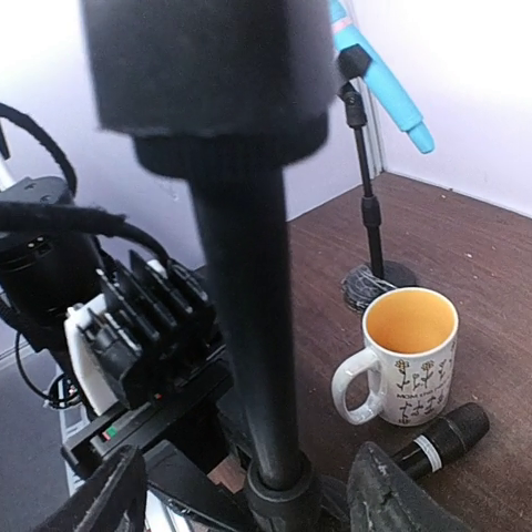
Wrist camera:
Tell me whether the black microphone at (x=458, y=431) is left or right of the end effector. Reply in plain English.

Aligning the TCP with the black microphone at (x=458, y=431) requires a shift to the right.

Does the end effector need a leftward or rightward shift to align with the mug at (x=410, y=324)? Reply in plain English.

In this image, the mug at (x=410, y=324) sits on the gripper's right.

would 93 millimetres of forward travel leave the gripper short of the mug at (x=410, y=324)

yes

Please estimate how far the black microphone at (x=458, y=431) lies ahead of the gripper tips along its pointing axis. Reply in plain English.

The fingertips would draw even with the black microphone at (x=458, y=431) after a forward move of 128 millimetres.

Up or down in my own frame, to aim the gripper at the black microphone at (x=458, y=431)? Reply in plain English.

To aim directly at the black microphone at (x=458, y=431), the end effector must shift, in its own frame, down.

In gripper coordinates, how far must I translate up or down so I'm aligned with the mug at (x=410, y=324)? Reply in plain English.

The TCP, moving up or down in the gripper's frame to center on the mug at (x=410, y=324), needs to go 108 millimetres down.

